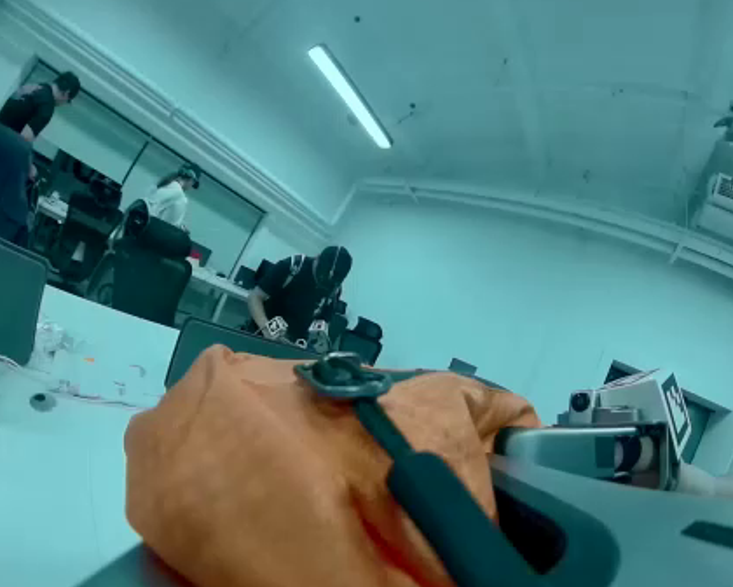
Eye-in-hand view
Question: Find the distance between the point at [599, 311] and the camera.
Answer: That's 163.9 cm.

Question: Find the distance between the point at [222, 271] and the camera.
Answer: That's 354.0 cm.

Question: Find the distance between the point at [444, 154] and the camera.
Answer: That's 283.3 cm.

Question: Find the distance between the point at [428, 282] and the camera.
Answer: That's 271.0 cm.

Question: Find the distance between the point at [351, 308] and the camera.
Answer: That's 319.7 cm.

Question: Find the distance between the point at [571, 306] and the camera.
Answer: That's 179.8 cm.

